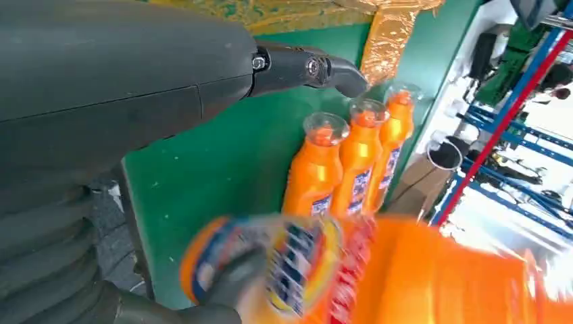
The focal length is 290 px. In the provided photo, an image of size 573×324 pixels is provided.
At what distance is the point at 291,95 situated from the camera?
13.95 inches
